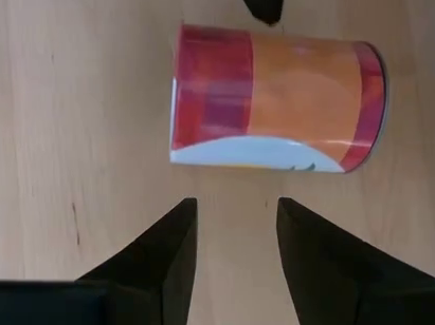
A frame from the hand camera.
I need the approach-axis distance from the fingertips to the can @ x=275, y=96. 1.4 inches from the fingertips.
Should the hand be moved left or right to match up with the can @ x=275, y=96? Going by the photo, right.
